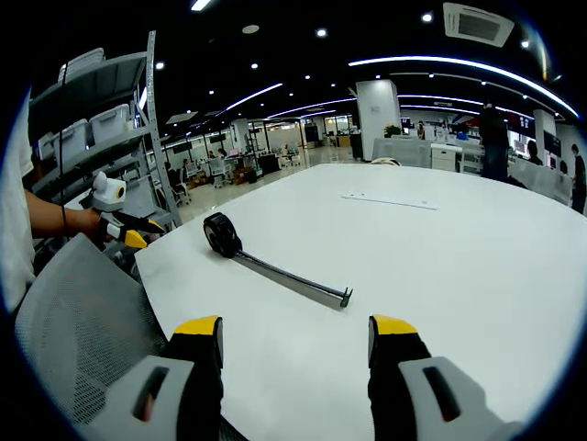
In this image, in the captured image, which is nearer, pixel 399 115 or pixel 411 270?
pixel 411 270

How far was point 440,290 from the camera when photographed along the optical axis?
205 millimetres

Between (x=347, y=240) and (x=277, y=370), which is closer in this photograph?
(x=277, y=370)

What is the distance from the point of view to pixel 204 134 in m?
5.189

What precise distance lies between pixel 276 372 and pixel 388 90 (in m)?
5.839

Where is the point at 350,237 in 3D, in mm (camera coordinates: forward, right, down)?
(374, 107, 21)

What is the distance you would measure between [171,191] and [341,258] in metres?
1.032

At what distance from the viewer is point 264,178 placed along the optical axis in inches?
184.86

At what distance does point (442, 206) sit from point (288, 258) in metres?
0.444

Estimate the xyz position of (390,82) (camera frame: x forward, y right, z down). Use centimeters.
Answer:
(367.9, 250.8, -387.5)

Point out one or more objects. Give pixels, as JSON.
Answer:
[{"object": "grey mesh chair", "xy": [83, 322]}]

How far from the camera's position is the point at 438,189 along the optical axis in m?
0.540

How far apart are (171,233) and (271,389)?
0.599m

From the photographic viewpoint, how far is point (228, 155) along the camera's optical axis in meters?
5.350

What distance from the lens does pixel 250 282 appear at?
0.300 metres

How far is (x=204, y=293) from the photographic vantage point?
286 mm

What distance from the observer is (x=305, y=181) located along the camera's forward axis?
0.846m

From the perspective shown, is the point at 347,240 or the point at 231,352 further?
the point at 347,240
